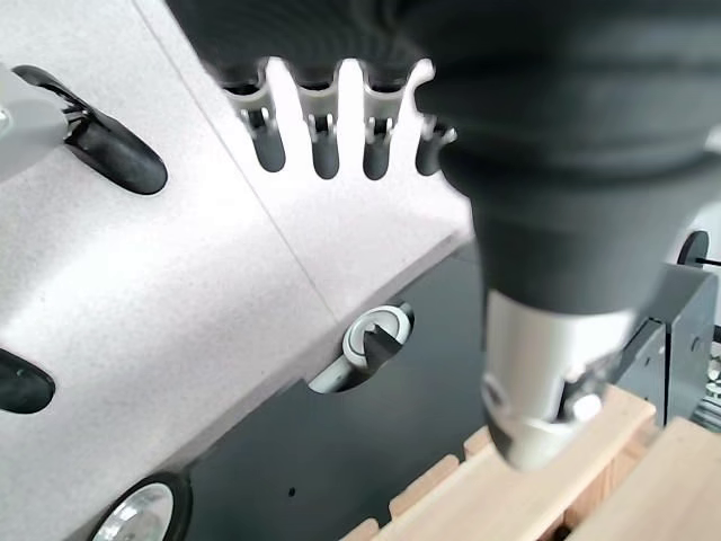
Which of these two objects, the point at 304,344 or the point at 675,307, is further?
the point at 304,344

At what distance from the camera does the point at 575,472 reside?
0.222 m

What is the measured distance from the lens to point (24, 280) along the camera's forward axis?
1.523 feet

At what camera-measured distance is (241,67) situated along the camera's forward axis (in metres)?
0.093

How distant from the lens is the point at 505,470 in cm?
23.1

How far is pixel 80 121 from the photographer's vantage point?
0.423 metres

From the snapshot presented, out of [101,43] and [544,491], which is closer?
[544,491]

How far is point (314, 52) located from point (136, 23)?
0.576 metres

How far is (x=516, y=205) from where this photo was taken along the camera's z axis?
0.055 m

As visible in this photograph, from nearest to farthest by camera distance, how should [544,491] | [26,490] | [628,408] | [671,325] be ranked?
[544,491] < [628,408] < [671,325] < [26,490]

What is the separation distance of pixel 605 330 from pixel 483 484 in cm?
20.4

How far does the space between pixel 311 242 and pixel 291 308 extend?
123 millimetres

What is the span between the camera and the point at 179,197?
0.529 m

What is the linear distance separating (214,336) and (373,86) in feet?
1.770

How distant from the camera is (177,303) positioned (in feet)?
1.809

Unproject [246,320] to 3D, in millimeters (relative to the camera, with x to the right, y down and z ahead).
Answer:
(-208, 53, 603)

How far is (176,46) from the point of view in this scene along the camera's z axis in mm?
492

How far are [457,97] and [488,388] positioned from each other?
6.2 centimetres

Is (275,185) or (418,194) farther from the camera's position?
(418,194)

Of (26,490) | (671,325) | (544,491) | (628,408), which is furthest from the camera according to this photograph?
(26,490)

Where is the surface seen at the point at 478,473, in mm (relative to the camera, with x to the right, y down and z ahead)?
(72, 121, 234)

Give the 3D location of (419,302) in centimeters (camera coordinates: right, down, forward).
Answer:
(9.8, 2.4, 67.1)

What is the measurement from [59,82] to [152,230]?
0.657 feet
